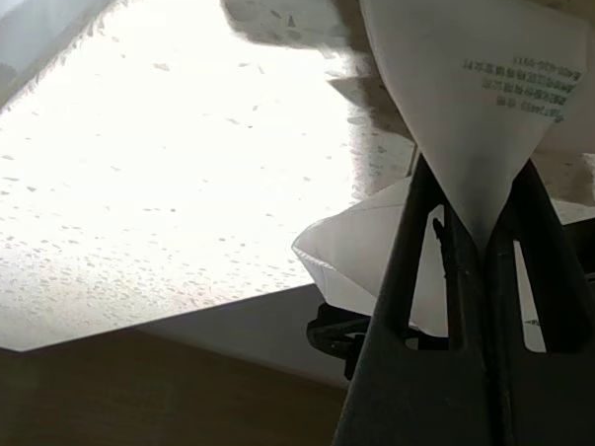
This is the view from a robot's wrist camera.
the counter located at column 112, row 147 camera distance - 18.6 cm
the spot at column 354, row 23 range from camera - 12.0 cm
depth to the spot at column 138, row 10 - 13.1 cm
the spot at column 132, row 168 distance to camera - 19.5 cm
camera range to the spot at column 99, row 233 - 25.0 cm
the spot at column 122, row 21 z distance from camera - 13.5 cm
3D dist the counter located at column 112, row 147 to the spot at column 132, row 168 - 1.1 cm
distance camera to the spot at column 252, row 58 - 13.8 cm
